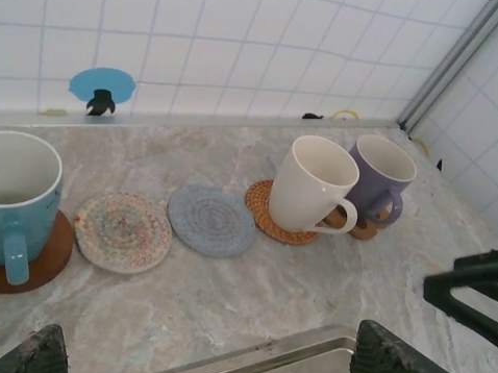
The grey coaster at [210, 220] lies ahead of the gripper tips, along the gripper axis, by three hundred fifty-three millimetres.
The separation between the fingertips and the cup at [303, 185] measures three hundred sixty-six millimetres.
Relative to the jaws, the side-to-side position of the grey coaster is five millimetres to the right.
